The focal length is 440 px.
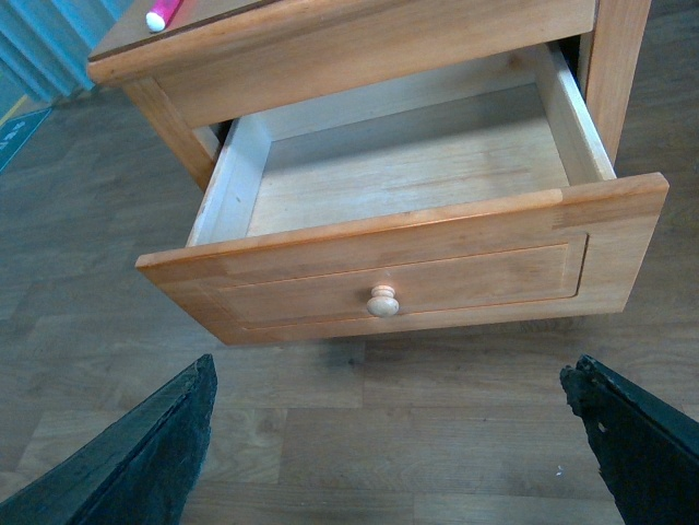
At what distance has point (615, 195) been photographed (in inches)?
9.77

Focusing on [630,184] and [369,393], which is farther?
[369,393]

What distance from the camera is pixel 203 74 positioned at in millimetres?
388

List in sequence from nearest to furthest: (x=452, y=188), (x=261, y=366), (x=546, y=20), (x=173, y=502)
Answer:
(x=173, y=502) < (x=546, y=20) < (x=452, y=188) < (x=261, y=366)

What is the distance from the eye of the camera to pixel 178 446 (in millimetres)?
81

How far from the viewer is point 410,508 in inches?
21.72

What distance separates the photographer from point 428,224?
0.278 metres

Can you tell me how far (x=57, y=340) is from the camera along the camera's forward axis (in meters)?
0.948

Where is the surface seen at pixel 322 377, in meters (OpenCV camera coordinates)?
(-0.044, 0.175, 0.694)

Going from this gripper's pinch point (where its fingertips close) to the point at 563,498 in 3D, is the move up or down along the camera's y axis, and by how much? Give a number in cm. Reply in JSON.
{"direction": "down", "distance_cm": 24.9}

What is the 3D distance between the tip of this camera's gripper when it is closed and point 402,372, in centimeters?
57.9

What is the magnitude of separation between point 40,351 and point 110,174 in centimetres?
60.1

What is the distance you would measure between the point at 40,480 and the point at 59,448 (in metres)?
0.917

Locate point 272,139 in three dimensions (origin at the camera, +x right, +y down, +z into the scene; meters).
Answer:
(-0.104, -0.171, 0.578)

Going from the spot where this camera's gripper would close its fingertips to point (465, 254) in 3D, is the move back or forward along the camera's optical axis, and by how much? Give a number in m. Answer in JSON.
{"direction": "forward", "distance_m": 0.201}

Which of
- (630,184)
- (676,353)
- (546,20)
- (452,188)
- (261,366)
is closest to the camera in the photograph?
(630,184)

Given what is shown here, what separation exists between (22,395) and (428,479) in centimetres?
84.2

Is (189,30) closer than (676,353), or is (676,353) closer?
(189,30)

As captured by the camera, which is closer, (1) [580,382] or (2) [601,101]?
(1) [580,382]

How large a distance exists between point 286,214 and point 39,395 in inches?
29.48

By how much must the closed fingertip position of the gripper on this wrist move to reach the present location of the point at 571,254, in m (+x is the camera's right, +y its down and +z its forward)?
(0.142, -0.032, 0.192)

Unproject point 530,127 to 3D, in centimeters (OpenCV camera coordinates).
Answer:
(18.5, -14.5, 44.5)

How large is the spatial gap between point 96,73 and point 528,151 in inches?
16.14

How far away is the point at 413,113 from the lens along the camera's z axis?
1.725 feet

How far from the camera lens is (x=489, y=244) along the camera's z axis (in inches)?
11.43

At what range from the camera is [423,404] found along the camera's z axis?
62.1cm

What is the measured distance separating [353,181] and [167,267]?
0.231 m
